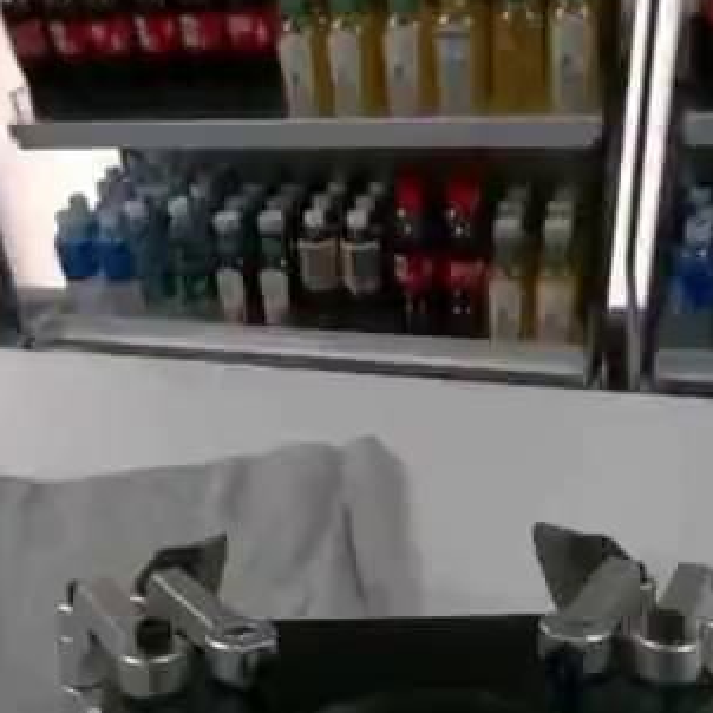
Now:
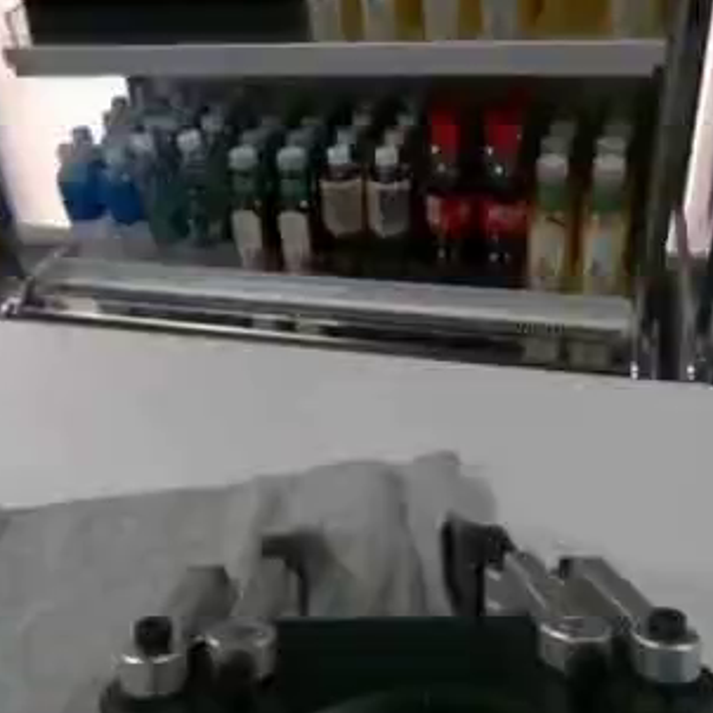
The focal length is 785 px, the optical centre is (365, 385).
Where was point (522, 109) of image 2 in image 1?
[480, 178]
